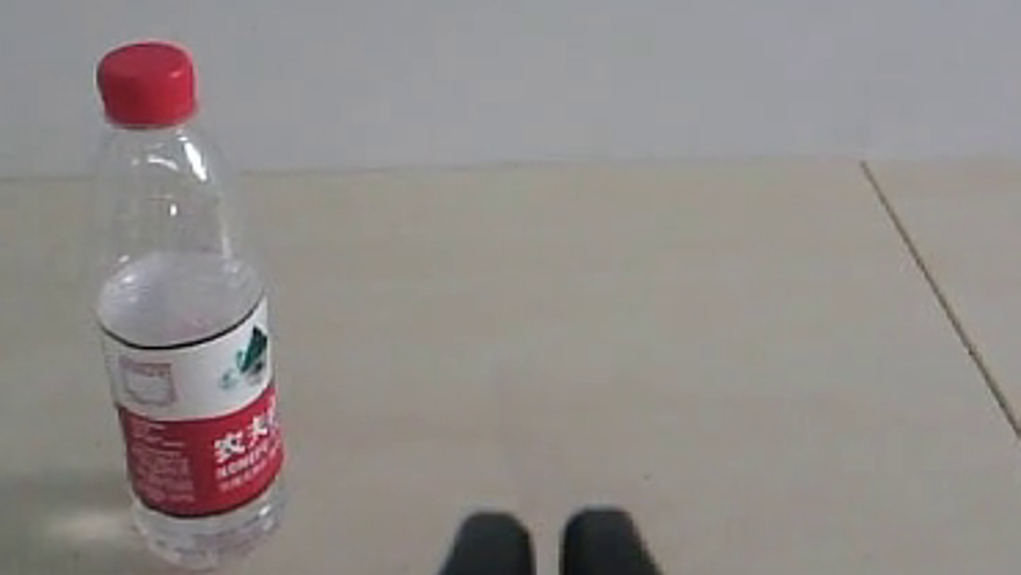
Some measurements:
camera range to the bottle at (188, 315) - 516 millimeters
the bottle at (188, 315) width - 63 millimeters
